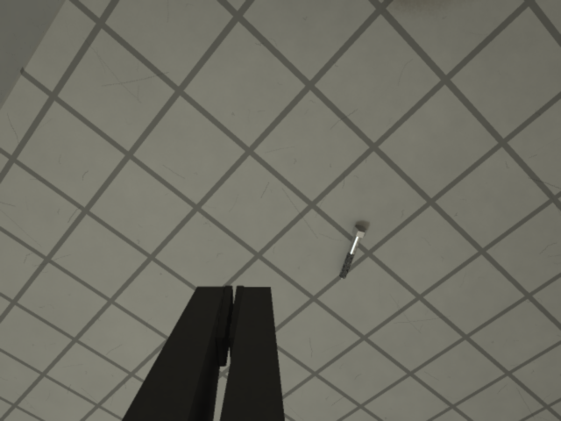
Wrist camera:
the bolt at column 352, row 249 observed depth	21.9 cm
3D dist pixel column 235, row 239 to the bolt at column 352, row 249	6.1 cm
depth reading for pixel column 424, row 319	24.4 cm
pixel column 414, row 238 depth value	22.1 cm
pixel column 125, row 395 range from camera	28.3 cm
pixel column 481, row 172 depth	20.3 cm
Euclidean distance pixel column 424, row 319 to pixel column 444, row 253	4.4 cm
